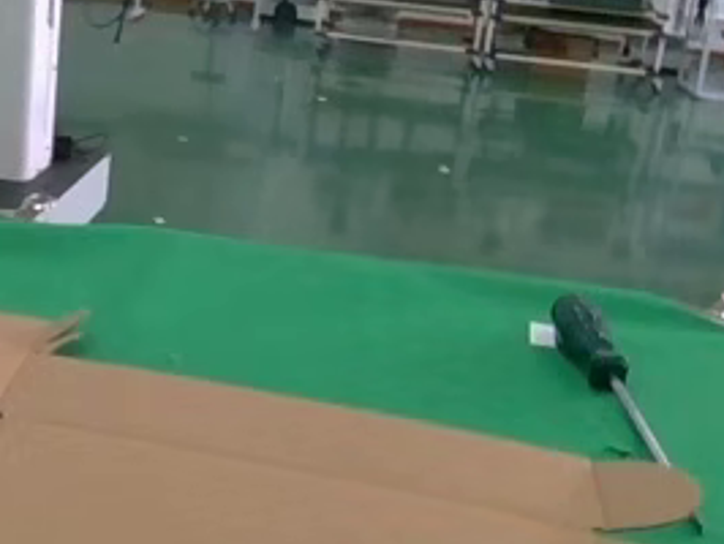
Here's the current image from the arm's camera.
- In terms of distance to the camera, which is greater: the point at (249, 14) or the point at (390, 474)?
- The point at (249, 14)
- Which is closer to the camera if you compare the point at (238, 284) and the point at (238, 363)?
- The point at (238, 363)
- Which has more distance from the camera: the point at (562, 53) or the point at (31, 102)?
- The point at (562, 53)
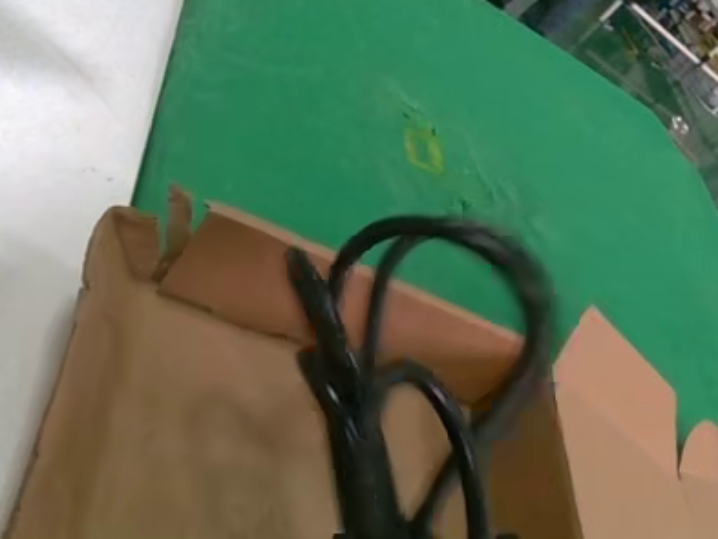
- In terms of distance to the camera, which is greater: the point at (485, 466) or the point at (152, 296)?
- The point at (485, 466)
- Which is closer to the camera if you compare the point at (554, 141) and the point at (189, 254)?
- The point at (189, 254)
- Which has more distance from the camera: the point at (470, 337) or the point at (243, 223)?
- The point at (470, 337)
